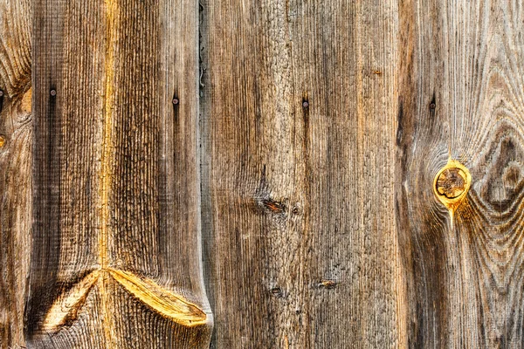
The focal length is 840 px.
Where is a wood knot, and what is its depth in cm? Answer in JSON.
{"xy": [451, 184], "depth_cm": 68.3}
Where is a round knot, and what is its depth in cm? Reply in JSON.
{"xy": [451, 182], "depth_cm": 68.3}
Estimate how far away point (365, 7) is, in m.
0.717
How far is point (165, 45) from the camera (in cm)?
69.8
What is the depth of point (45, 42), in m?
0.694
